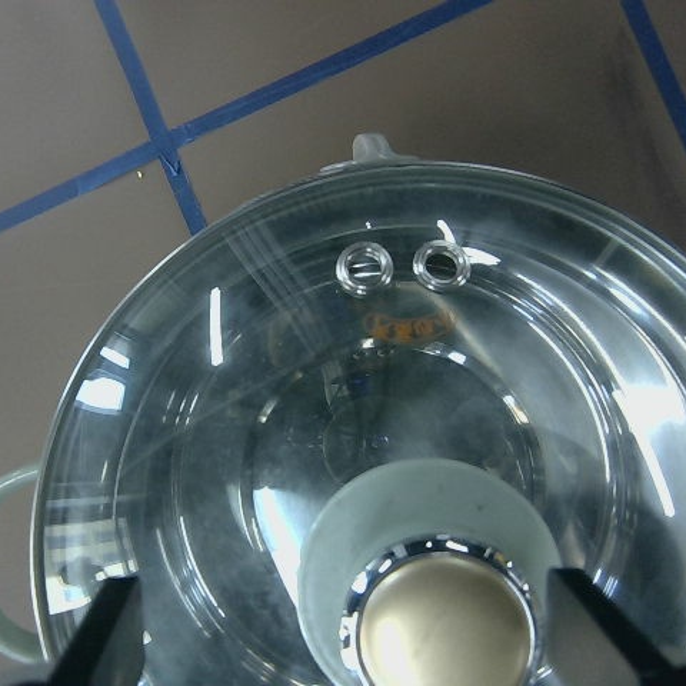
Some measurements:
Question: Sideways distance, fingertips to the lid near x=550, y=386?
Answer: right 91 millimetres

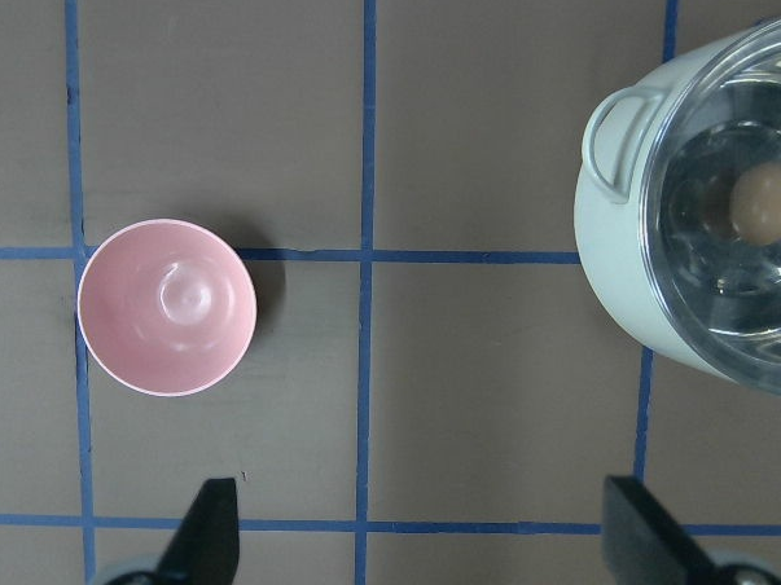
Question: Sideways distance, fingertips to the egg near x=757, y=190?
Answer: right 265 millimetres

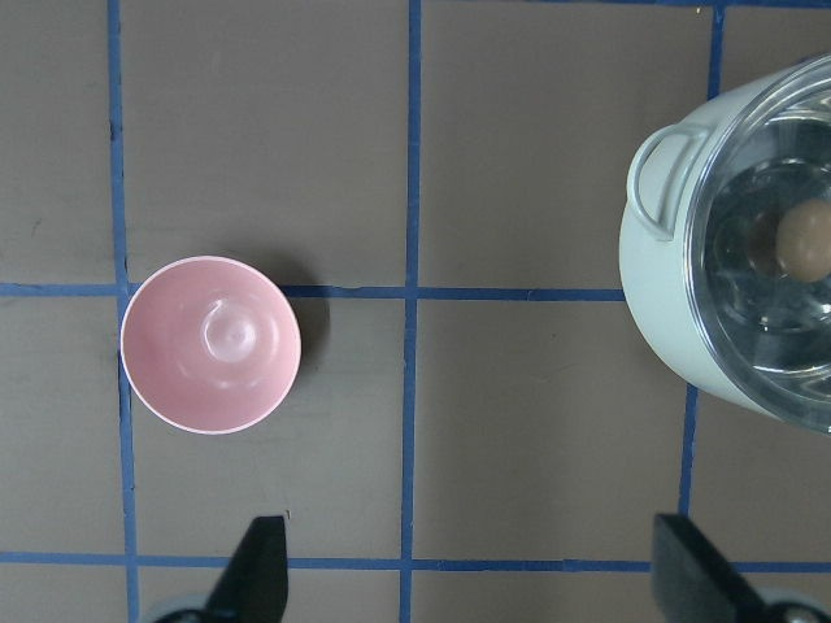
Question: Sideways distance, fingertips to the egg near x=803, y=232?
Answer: right 264 millimetres

